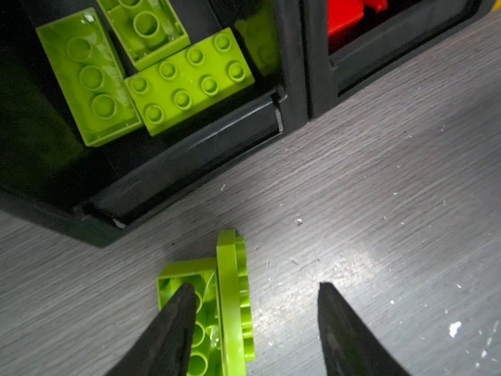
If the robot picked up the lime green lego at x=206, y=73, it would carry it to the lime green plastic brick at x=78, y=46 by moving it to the left in the frame.
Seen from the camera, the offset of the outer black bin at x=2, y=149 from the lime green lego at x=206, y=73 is 0.065 meters to the left, 0.041 meters down and 0.041 meters back.
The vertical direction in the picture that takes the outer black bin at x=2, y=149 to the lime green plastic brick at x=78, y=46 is up.
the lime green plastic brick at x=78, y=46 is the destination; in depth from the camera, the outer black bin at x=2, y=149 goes farther
